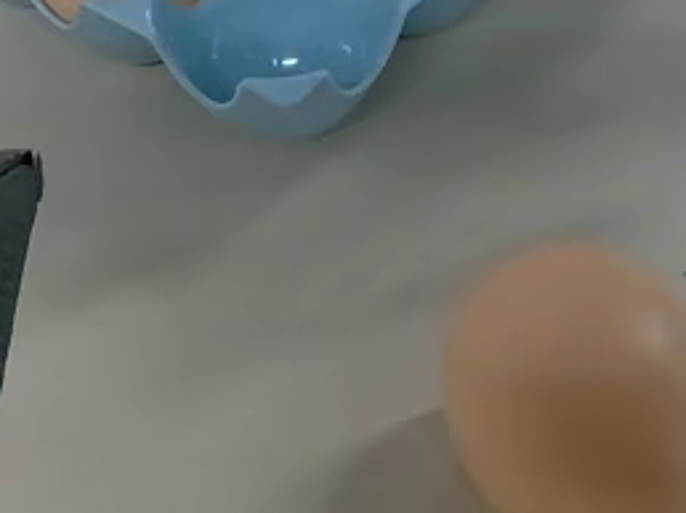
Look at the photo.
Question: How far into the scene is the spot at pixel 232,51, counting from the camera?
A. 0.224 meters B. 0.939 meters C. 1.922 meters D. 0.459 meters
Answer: A.

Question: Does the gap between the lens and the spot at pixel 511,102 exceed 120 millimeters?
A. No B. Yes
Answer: B.

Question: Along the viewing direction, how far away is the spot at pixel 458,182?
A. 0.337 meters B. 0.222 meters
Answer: B.

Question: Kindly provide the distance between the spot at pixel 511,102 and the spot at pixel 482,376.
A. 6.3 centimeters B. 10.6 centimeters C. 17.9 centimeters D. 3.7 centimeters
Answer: B.

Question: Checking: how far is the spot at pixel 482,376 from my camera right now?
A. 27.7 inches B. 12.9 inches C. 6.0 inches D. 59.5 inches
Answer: C.

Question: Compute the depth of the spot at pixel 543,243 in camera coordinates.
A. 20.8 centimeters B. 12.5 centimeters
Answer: A.

